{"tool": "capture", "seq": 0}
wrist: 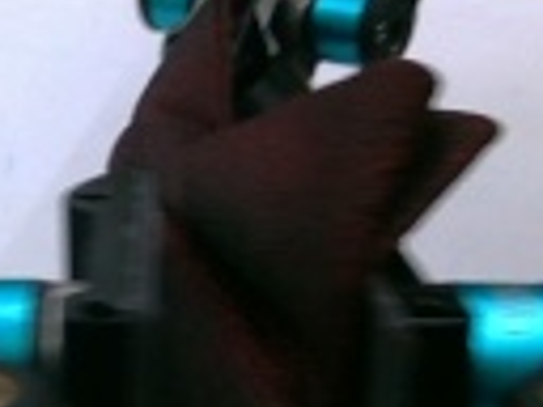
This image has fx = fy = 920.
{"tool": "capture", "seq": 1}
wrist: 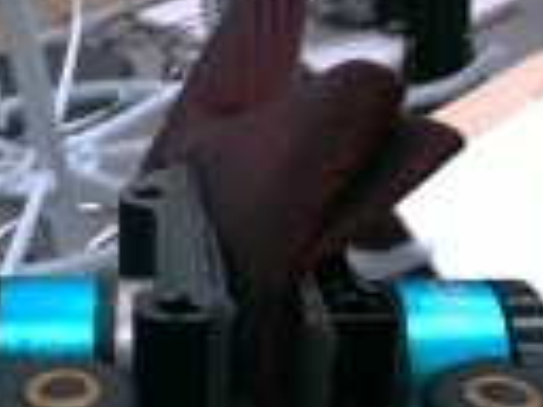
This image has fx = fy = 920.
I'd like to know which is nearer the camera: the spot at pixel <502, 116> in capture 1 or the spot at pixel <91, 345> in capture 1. The spot at pixel <91, 345> in capture 1
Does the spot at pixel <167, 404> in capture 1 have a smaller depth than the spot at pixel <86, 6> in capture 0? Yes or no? Yes
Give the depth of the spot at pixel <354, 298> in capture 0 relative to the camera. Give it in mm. Around 91 mm
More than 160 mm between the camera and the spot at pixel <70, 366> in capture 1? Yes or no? No
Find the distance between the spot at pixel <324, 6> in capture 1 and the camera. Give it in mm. Around 2488 mm
